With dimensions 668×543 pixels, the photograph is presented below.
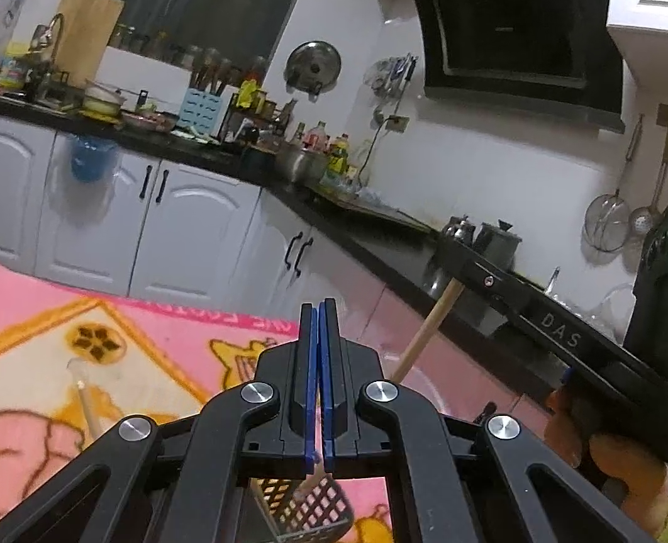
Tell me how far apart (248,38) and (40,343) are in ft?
6.095

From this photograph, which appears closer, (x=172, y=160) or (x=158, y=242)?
(x=172, y=160)

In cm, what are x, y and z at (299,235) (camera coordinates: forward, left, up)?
(116.2, 10.5, 11.0)

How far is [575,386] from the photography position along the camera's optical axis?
0.163 metres

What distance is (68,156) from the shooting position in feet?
3.471

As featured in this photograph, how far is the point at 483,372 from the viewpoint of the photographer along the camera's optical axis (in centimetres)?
59.2

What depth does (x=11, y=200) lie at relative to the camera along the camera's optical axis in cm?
101.1

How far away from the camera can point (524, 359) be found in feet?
1.747

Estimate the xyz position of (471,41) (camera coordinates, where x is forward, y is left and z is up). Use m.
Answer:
(1.164, -0.516, 0.815)

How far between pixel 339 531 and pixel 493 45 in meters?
1.388

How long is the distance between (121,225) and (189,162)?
34.9 cm

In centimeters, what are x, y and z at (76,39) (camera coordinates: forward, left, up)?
(122.2, 115.9, 101.3)

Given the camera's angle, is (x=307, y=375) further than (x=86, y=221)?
No

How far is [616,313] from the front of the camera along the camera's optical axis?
2.008ft

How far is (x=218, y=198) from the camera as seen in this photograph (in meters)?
1.389

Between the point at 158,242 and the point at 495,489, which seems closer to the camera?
the point at 495,489

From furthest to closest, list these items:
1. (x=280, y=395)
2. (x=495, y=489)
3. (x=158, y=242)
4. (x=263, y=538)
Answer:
(x=158, y=242) > (x=263, y=538) > (x=280, y=395) > (x=495, y=489)

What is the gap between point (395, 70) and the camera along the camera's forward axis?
1.742 m

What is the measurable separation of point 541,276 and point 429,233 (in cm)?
42.4

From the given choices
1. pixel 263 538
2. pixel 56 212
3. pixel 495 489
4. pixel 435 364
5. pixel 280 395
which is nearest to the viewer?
pixel 495 489

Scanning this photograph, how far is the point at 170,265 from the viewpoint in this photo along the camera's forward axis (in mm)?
1422

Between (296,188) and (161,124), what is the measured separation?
2.149 ft

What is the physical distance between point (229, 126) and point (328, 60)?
62.8 cm
